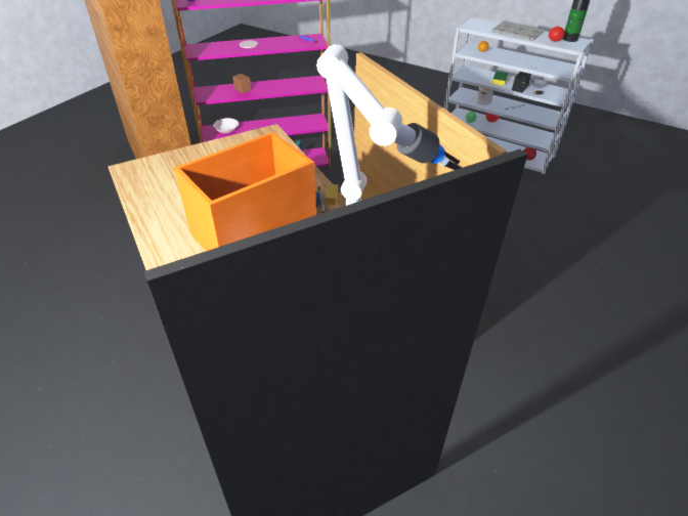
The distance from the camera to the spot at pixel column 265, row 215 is 1.32m.
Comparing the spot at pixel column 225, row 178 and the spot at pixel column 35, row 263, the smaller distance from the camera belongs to the spot at pixel column 225, row 178.
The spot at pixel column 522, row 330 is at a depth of 2.15m.
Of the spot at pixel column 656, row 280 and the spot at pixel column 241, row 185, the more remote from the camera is the spot at pixel column 656, row 280.
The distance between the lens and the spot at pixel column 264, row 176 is 1.50m.
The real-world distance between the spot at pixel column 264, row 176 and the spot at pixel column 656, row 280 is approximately 1.90m.
